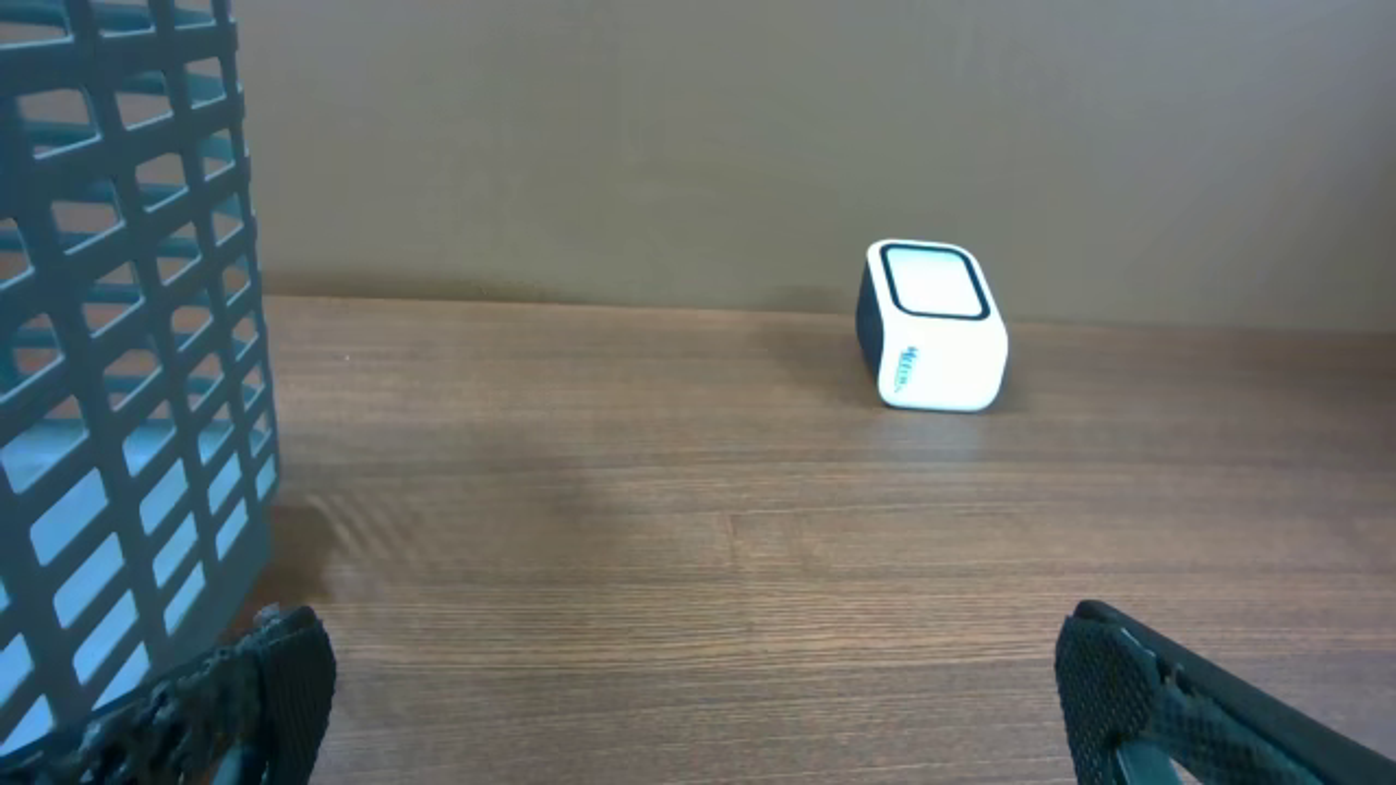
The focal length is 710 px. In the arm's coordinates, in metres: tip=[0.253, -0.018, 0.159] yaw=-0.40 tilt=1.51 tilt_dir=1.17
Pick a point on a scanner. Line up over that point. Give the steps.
Scanner: pixel (934, 328)
Where the gripper would land: below the image
Error right in the image ≈ 0.170 m
Error up in the image ≈ 0.378 m
Image right, in the arm's axes = (cos(yaw), sin(yaw)) = (cos(-0.40), sin(-0.40)) = (0.921, -0.389)
Image up, in the arm's axes = (-sin(yaw), cos(yaw)) = (0.389, 0.921)
Move = error right · image right + error up · image up = 0.170 · (0.921, -0.389) + 0.378 · (0.389, 0.921) = (0.304, 0.282) m
Target = tip + move = (0.253, -0.018) + (0.304, 0.282) = (0.557, 0.264) m
Length of the move = √(0.304² + 0.282²) = 0.415 m
Lined up to begin with (within 0.02 m)? 0.415 ≥ 0.02, so no
